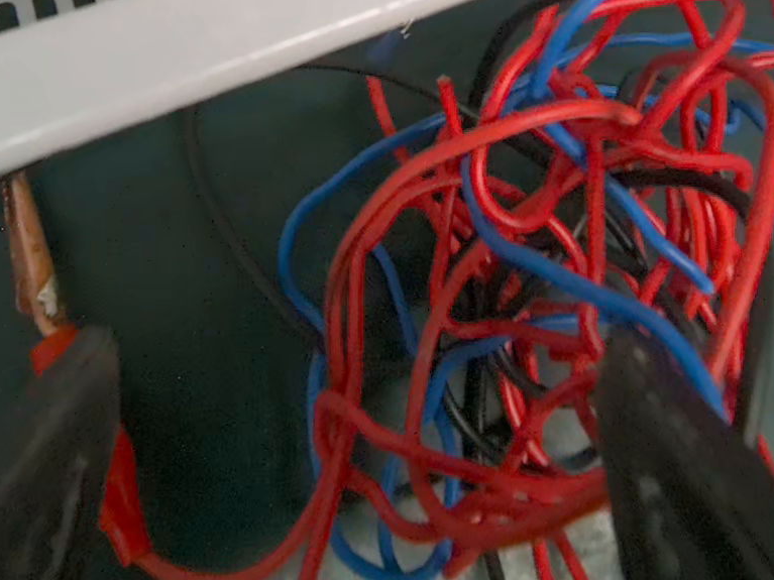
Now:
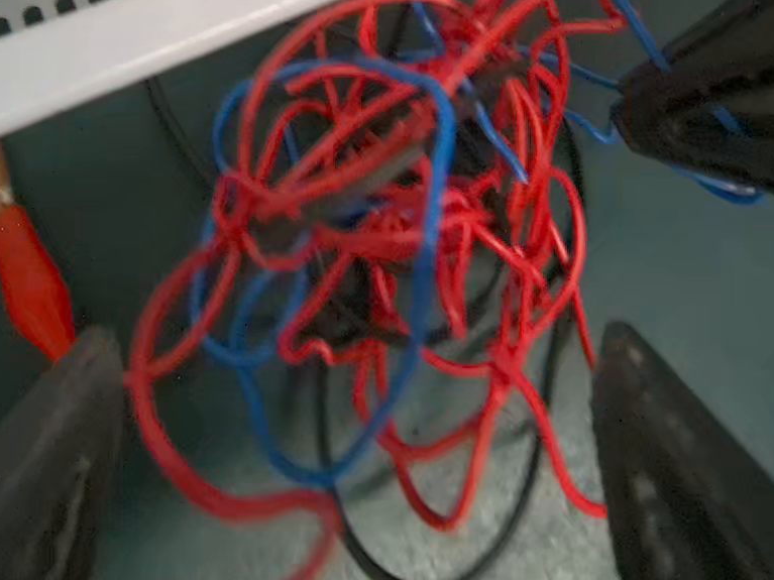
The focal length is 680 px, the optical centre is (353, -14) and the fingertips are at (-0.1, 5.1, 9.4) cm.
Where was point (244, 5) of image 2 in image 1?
[332, 3]
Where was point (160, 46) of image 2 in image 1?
[234, 52]
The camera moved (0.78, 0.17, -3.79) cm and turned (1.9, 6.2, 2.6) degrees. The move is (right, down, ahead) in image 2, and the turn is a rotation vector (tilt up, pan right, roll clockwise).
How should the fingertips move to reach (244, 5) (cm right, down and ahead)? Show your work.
Same point in image 1: (332, 3)
Lens distortion: small
Without the rotation = (332, 3) rotated by (-1.9, -6.2, -2.6) degrees = (259, 28)
Shift in y = 28 - 5 = 23 px
Pixels from centre = 28 - (-14) = 42 px
Depth = (focal length · move down - pixels from centre · move ahead) / shift = (680 · 0.17 - 42 · (-3.79)) / 23 = (115.6 - (-159.18)) / 23 = 274.78 / 23 = 11.9 cm
Right of the camera = (x - centre x) · depth / focal length = (244 - 353) · 11.9 / 680 = -1.9 cm
Down from the camera = (y - centre y) · depth / focal length = (5 - (-14)) · 11.9 / 680 = 0.3 cm
Offset = (right, down, depth) - fingertips = (-1.9, 0.3, 11.9) - (-0.1, 5.1, 9.4) = (-1.8, -4.8, 2.5) cm
Would the fingertips close on that exact spot? no
